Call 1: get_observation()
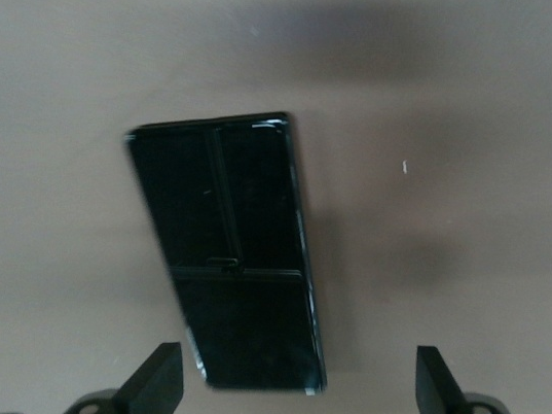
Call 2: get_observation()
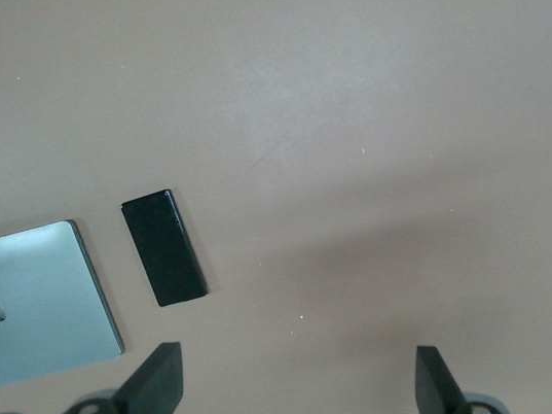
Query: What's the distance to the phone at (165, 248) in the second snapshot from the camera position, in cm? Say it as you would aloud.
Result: Fifty-five centimetres
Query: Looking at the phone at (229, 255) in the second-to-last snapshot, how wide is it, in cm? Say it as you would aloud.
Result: Seven centimetres
